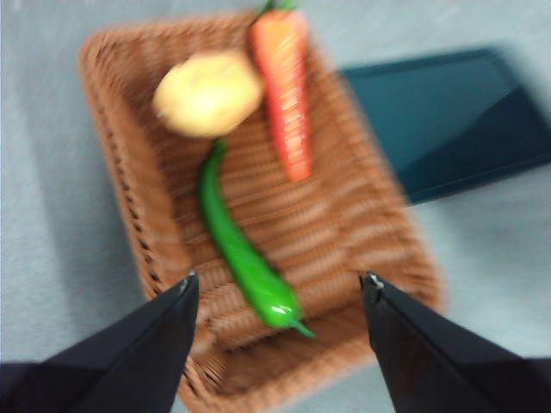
Input: From the fingertips, how far forward (along the gripper axis) is the potato seen at (211, 92)? No need to be exact. Write numbers in words.
Output: one hundred ninety-seven millimetres
Input: I need to center on the potato seen at (211, 92). Shift left or right?
Output: left
Input: Looking at this frame, how far are the fingertips from the pepper seen at (274, 301)? No need to be exact. Write numbers in words.
Output: one hundred forty-five millimetres
